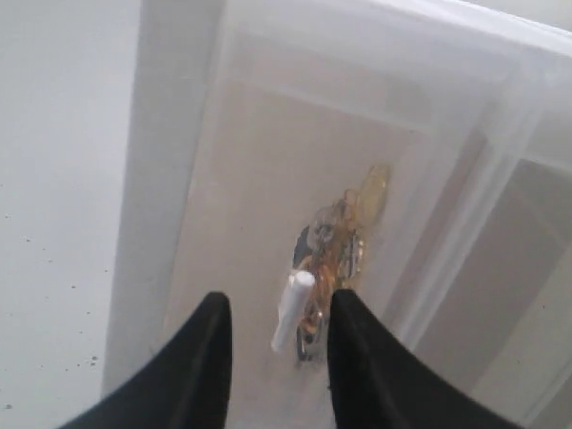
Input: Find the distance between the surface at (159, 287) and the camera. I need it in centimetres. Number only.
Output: 15.3
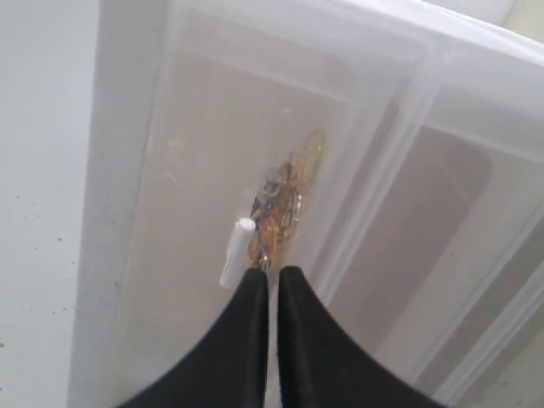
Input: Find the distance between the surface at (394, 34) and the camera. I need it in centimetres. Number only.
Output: 13.3
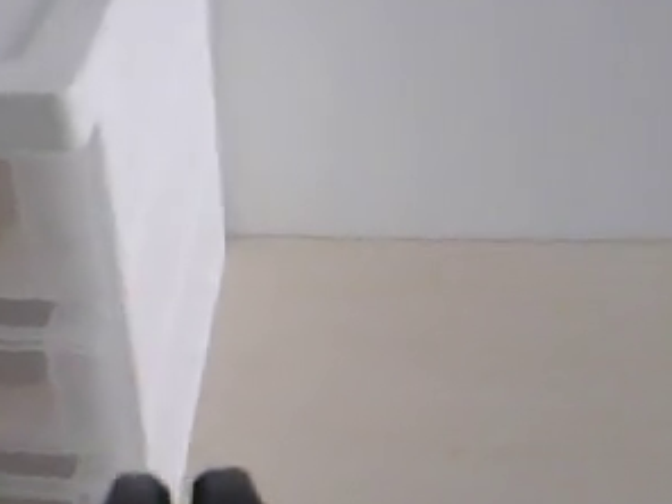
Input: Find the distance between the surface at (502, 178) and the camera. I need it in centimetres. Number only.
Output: 62.1
